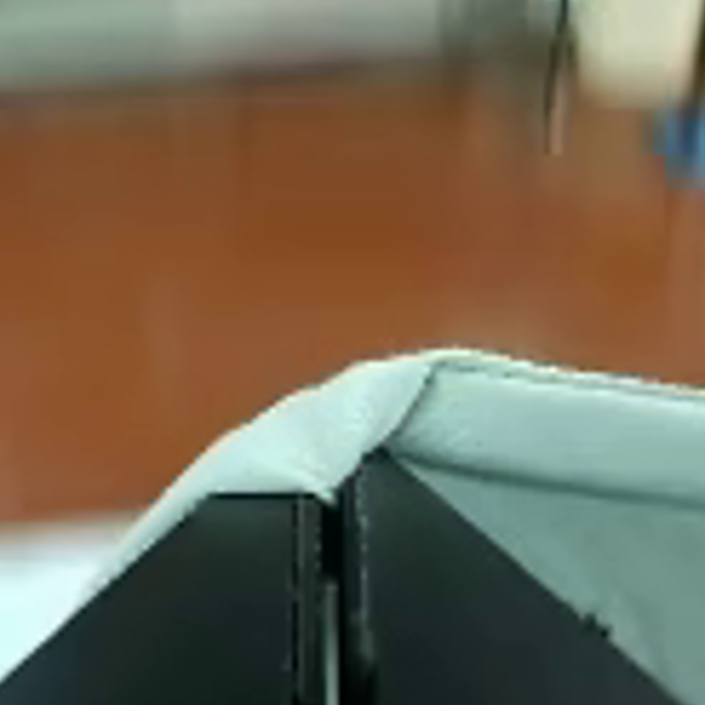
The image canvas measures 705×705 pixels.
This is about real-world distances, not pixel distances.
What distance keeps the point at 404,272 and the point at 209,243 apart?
0.175 meters

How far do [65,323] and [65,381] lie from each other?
0.076m

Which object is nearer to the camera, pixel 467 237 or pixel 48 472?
pixel 48 472

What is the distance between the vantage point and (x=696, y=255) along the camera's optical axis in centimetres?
118.8

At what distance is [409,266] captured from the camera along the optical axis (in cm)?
117.1

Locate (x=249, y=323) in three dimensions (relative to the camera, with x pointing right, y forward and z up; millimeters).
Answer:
(-83, 1105, 23)

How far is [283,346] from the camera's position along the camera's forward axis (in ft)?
3.550

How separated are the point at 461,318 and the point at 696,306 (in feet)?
0.636

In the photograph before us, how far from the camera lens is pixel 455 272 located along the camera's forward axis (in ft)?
3.824

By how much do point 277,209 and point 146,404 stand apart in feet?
0.955

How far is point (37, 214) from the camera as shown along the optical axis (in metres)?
1.239

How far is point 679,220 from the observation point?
1.233m

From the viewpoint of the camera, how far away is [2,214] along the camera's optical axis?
123.9cm

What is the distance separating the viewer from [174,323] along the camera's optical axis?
1106mm

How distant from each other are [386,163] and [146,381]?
386mm

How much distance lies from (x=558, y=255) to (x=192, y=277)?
315 mm

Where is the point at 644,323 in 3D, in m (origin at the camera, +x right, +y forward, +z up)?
(0.234, 1.107, 0.023)

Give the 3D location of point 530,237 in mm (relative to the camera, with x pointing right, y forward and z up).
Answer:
(156, 1209, 101)

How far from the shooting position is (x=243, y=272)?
45.84 inches
